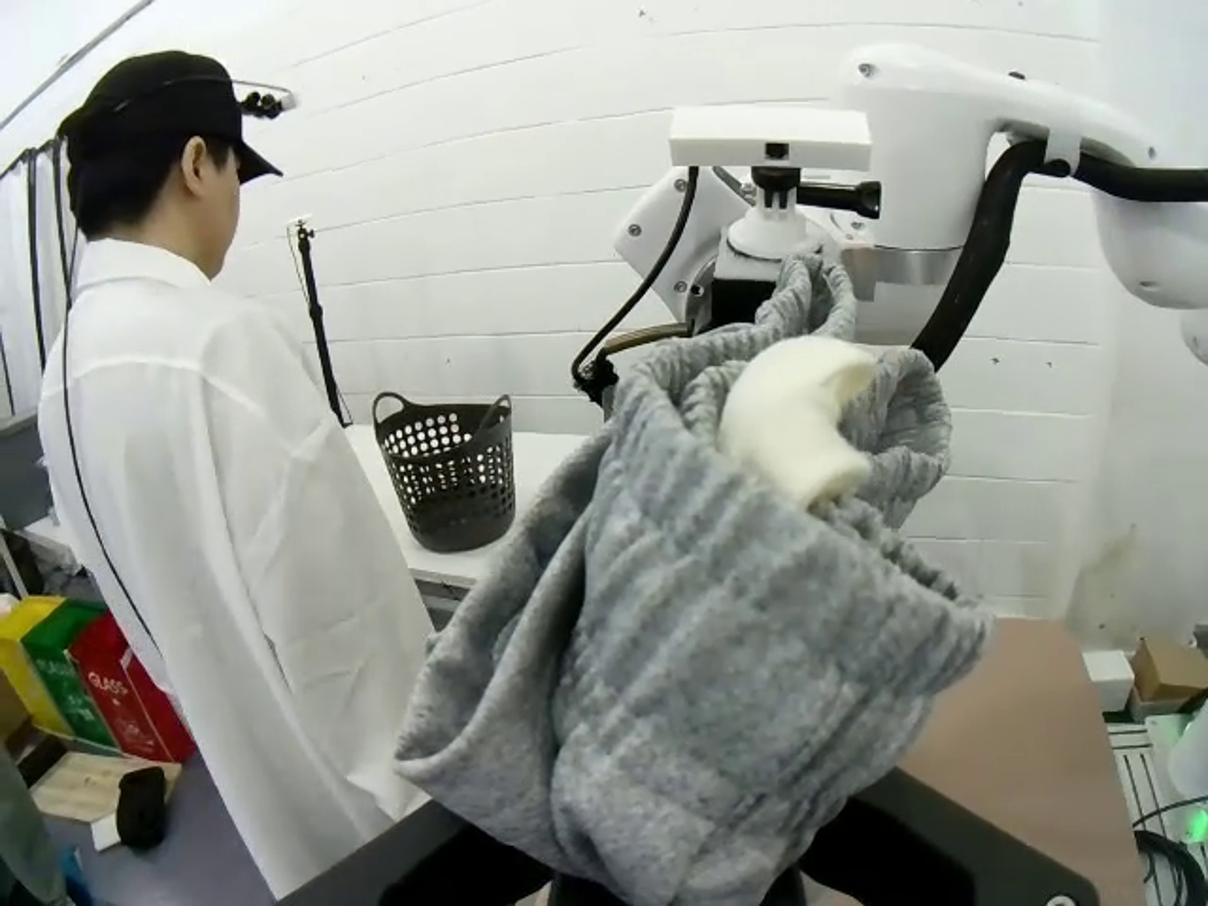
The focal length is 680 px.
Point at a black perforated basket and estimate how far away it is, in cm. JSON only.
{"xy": [459, 452], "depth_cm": 105.5}
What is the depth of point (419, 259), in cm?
186.7
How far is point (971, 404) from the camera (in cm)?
158.2
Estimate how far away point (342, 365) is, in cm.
210.0
